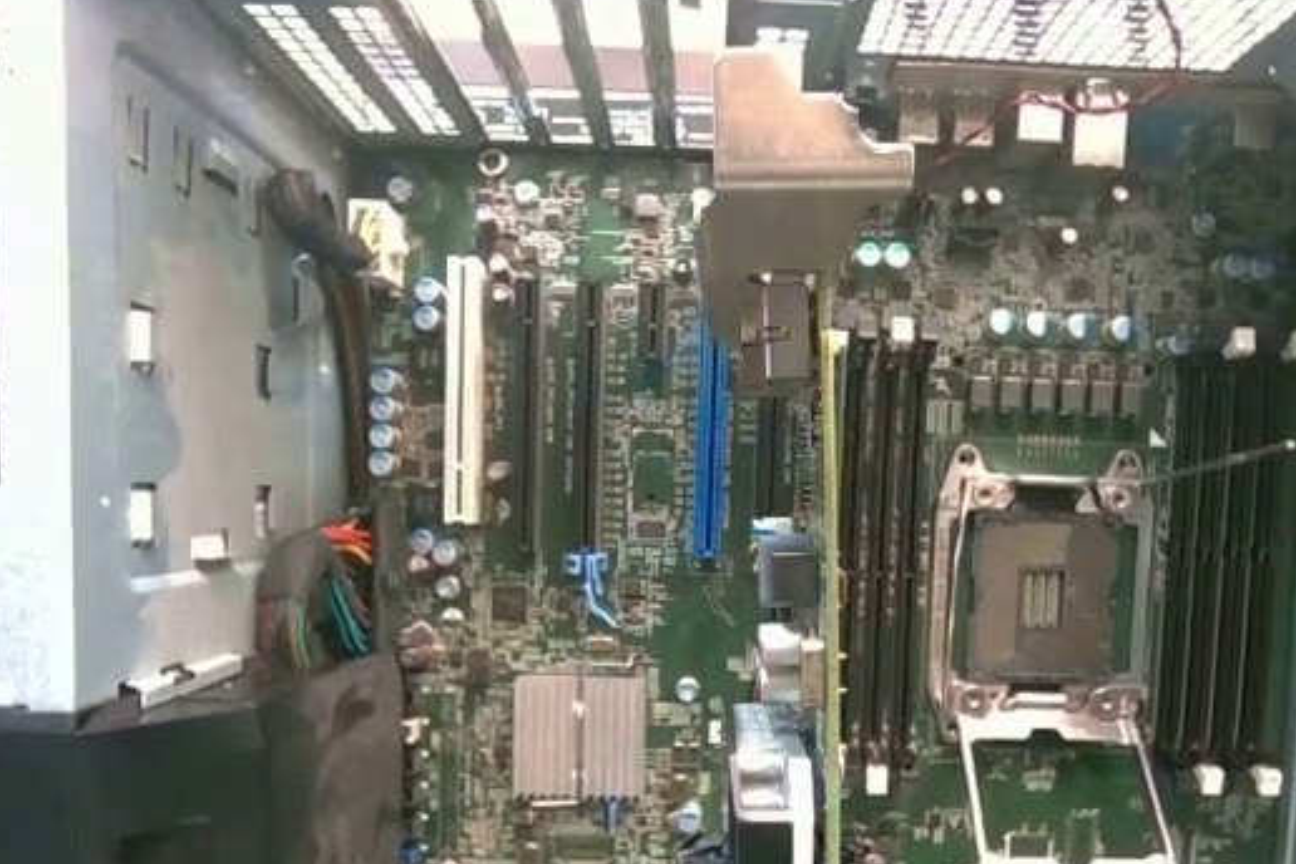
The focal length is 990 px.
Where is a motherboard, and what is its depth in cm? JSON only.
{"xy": [1076, 372], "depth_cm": 33.6}
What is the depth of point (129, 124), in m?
0.205
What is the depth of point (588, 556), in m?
0.326
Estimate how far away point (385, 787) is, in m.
0.301
